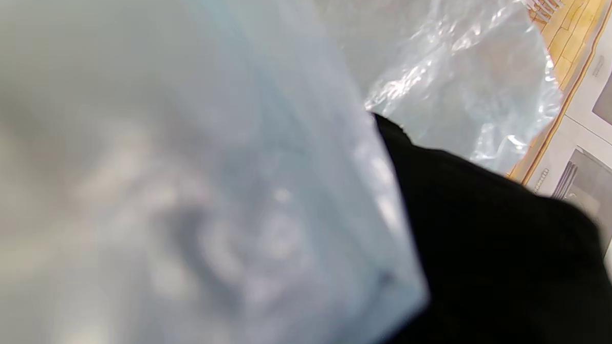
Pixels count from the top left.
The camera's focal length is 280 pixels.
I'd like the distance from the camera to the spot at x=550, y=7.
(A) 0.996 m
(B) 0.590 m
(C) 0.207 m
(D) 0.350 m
B
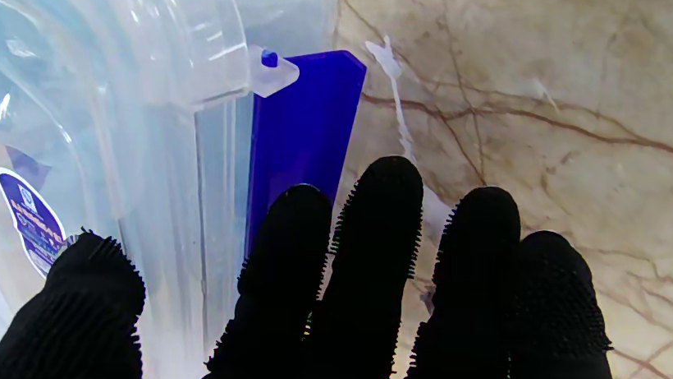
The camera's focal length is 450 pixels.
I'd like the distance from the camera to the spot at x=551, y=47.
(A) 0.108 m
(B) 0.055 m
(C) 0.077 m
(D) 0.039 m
A
